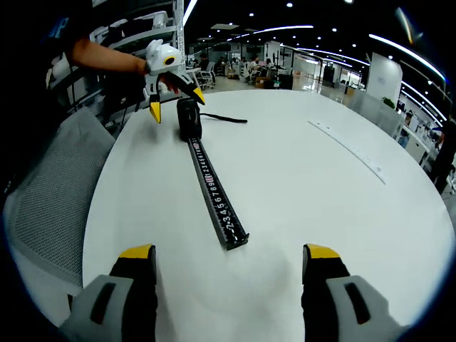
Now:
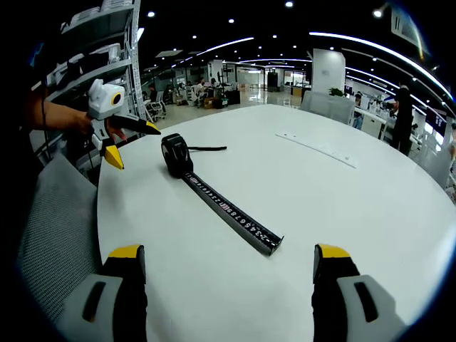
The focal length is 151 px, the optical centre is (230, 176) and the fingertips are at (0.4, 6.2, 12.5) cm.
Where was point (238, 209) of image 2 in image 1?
[220, 185]
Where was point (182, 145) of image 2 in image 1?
[193, 109]
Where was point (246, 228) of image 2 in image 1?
[216, 208]
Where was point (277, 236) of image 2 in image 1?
[244, 230]
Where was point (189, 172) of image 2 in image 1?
[196, 137]
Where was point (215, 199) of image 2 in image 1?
[204, 169]
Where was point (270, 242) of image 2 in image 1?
[234, 234]
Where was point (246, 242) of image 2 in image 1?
[213, 226]
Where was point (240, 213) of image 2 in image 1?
[220, 190]
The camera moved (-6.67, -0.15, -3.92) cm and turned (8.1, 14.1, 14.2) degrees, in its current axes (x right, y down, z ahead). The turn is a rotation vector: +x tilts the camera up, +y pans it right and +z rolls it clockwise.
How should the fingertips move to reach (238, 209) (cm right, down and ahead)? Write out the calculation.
Match in image 1: (220, 185)
Lens distortion: small
Without the rotation = (220, 185) rotated by (-8.1, -14.1, -14.2) degrees = (187, 215)
Disparity in x = 187 - 238 = -51 px
Pixels from centre = 187 - 230 = -43 px
Depth = (focal length * move right - pixels from centre * move ahead) / disparity = (151 * (-6.67) - (-43) * (-3.92)) / (-51) = (-1007.17 - 168.56) / (-51) = -1175.73 / (-51) = 23.1 cm
Right of the camera: about 1.3 cm
Down from the camera: about 5.2 cm
Offset = (right, down, depth) - fingertips = (1.3, 5.2, 23.1) - (0.4, 6.2, 12.5) = (0.9, -1.0, 10.6) cm
Is that point where the fingertips would close? no
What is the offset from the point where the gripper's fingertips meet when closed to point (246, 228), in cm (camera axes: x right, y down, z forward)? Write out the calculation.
Match in image 1: (216, 208)
Lens distortion: small
Without the rotation = (216, 208) rotated by (-8.1, -14.1, -14.2) degrees = (188, 241)
Disparity in x = 188 - 246 = -58 px
Pixels from centre = 188 - 230 = -42 px
Depth = (focal length * move right - pixels from centre * move ahead) / disparity = (151 * (-6.67) - (-42) * (-3.92)) / (-58) = (-1007.17 - 164.64) / (-58) = -1171.81 / (-58) = 20.2 cm
Right of the camera: about 2.2 cm
Down from the camera: about 7.4 cm
Offset = (right, down, depth) - fingertips = (2.2, 7.4, 20.2) - (0.4, 6.2, 12.5) = (1.8, 1.2, 7.7) cm
Is that point where the fingertips would close? no
